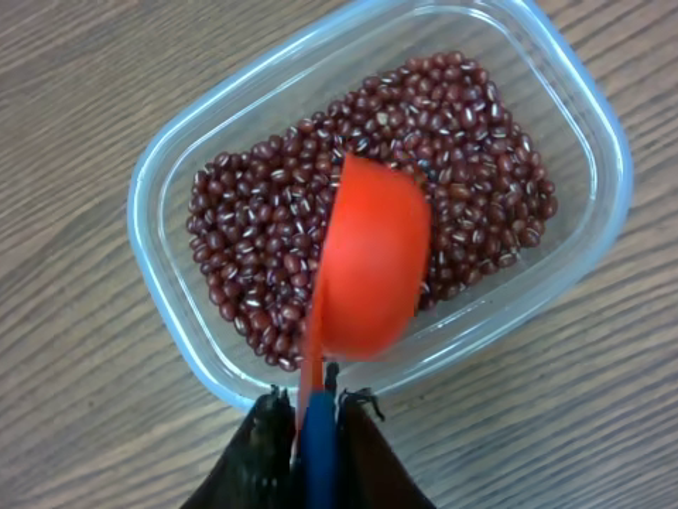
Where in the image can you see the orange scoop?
(369, 262)

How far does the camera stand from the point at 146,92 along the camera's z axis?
24.0cm

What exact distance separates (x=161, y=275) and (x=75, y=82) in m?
0.162

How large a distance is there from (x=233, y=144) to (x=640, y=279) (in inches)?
7.27

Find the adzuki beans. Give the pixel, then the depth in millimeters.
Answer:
(246, 248), 178 millimeters

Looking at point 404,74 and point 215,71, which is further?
point 215,71

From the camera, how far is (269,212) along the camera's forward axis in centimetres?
17.8

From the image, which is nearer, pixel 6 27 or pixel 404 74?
pixel 404 74

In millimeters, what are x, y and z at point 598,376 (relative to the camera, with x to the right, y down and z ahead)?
(114, 54, 206)

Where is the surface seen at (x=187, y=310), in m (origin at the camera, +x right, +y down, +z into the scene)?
(-0.051, 0.019, 0.153)

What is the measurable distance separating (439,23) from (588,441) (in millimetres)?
185

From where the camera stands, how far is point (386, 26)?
159mm

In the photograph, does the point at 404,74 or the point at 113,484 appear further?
the point at 113,484

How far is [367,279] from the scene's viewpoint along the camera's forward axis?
118 millimetres

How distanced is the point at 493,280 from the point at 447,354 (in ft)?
0.151

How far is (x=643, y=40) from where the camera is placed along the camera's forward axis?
0.705 feet

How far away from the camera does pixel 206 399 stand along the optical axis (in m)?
0.225

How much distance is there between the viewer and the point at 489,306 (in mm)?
148

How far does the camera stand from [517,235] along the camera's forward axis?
0.577ft
